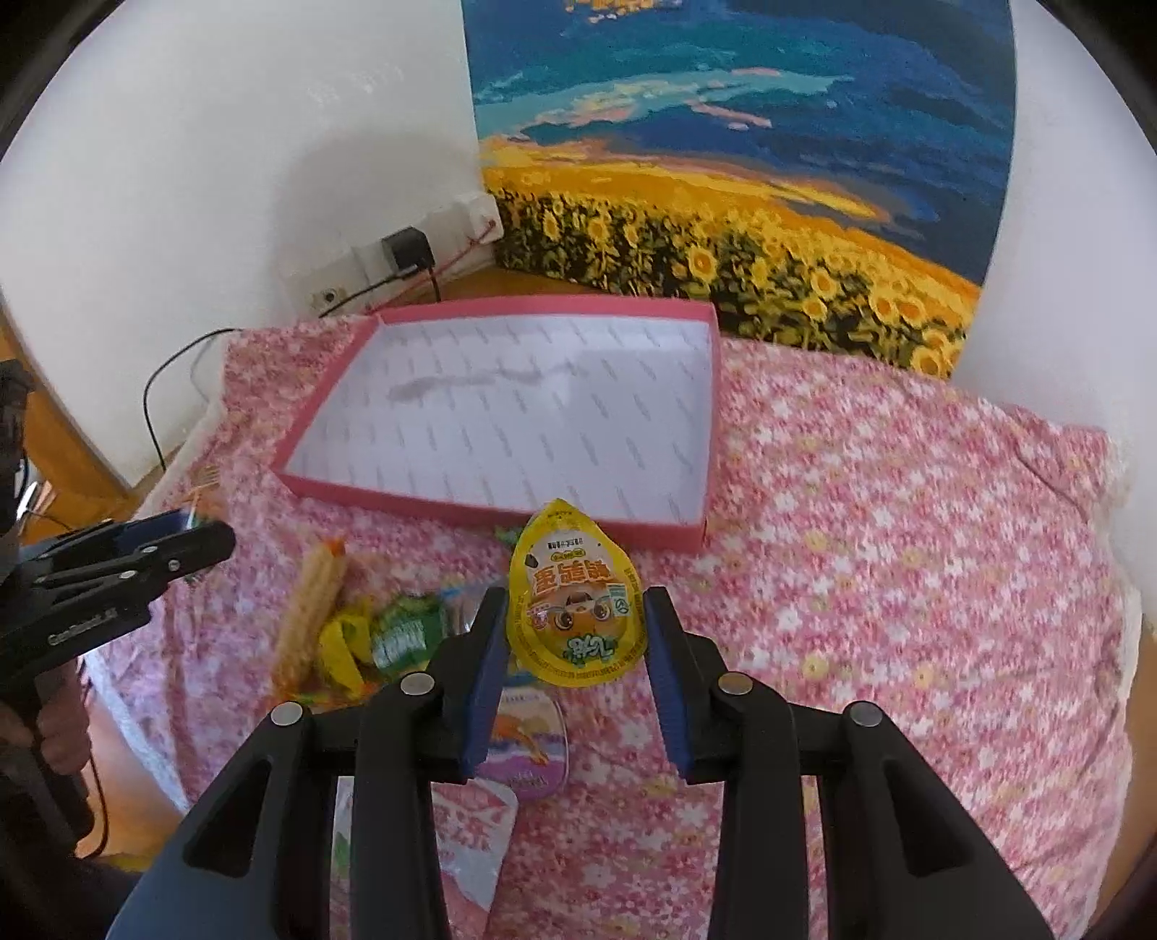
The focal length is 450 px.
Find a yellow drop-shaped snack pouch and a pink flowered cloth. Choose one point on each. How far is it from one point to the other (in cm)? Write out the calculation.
Yellow drop-shaped snack pouch: pixel (576, 631), depth ≈ 10.4 cm
Pink flowered cloth: pixel (905, 549), depth ≈ 19.5 cm
Offset in the image plane ≈ 17.9 cm
Depth offset = 19.5 − 10.4 = 9.1 cm
Straight-line distance = √(offset in the image plane² + depth offset²) = √(17.9² + 9.1²) = 20.1 cm
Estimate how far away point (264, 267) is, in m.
0.349
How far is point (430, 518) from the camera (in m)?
0.243
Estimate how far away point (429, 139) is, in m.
0.357
